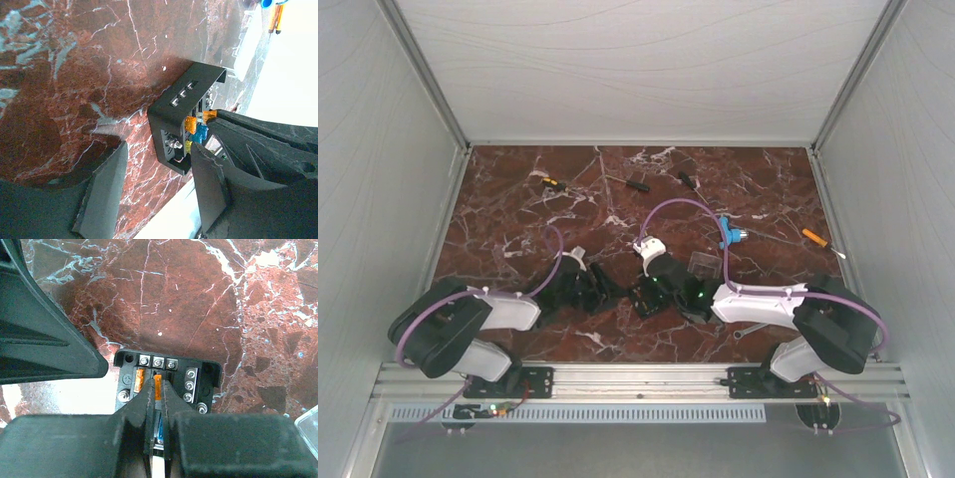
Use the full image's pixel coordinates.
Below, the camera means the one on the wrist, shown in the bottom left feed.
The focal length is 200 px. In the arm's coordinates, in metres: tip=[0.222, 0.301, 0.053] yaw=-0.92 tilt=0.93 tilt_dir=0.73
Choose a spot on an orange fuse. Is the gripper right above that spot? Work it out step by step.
Orange fuse: pixel (158, 386)
Where the gripper would land: (158, 380)
Offset right in the picture ≈ 0.007 m
Offset up in the picture ≈ 0.000 m
Picture right, in the arm's axes = (cos(yaw), sin(yaw)) = (cos(-0.92), sin(-0.92)) = (0.606, -0.796)
Picture up, in the arm's axes = (-sin(yaw), cos(yaw)) = (0.796, 0.606)
Move = offset right × picture right + offset up × picture up = 0.007 × (0.606, -0.796) + 0.000 × (0.796, 0.606) = (0.004, -0.006) m
Goal = tip + move = (0.222, 0.301) + (0.004, -0.006) = (0.226, 0.295) m
Length of the move = √(0.004² + (-0.006)²) = 0.007 m
Lined up (within 0.02 m)? 0.007 < 0.02, so yes
